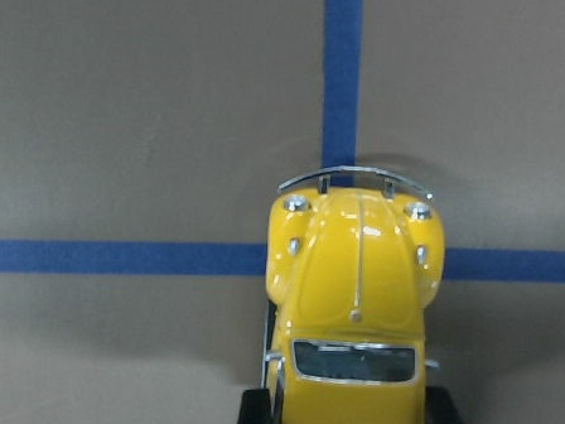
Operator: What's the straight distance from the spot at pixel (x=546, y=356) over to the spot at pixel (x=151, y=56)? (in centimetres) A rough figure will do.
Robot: About 15cm.
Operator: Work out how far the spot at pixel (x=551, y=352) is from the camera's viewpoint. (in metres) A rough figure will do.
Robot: Its depth is about 0.18m.
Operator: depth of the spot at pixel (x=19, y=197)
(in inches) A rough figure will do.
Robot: That's 7in.
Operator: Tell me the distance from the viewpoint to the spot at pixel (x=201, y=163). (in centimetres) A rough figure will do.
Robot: I'd estimate 17cm.
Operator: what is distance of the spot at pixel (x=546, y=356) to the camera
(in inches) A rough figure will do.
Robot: Maybe 7in.
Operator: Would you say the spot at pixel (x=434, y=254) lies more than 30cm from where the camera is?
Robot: No.
